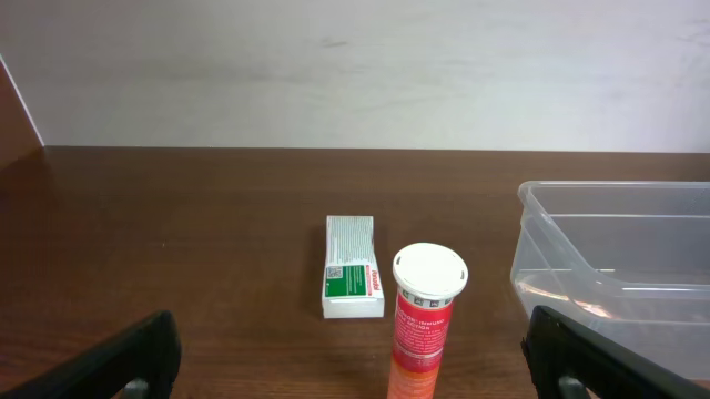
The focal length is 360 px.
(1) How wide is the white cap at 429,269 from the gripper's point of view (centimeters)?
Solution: about 3.3 cm
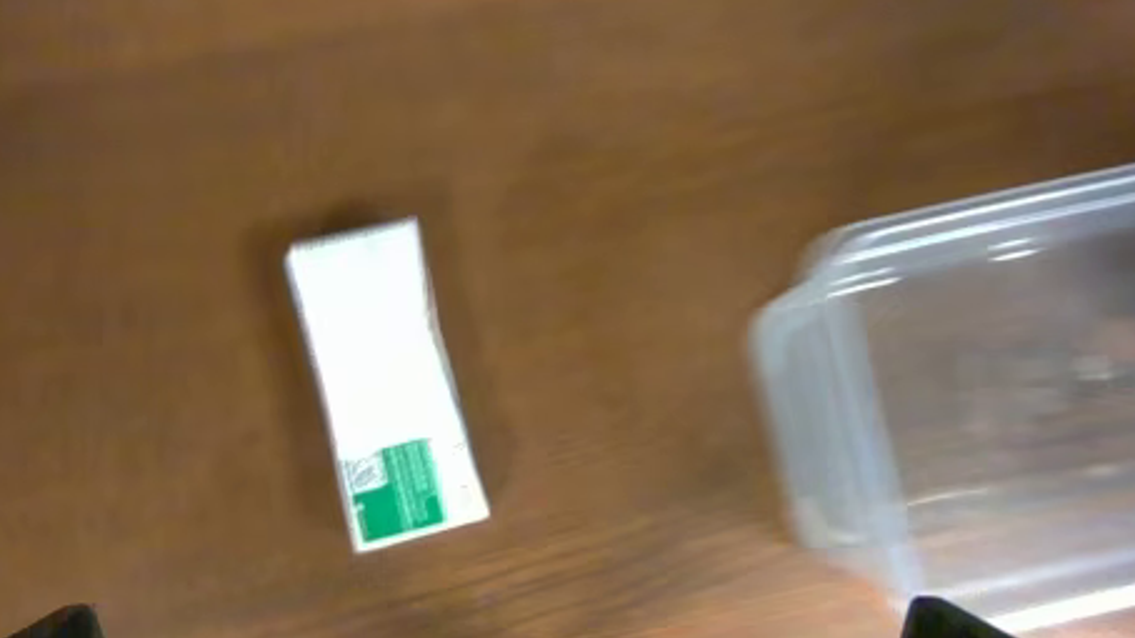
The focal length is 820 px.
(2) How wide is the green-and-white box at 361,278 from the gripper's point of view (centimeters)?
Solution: about 5.0 cm
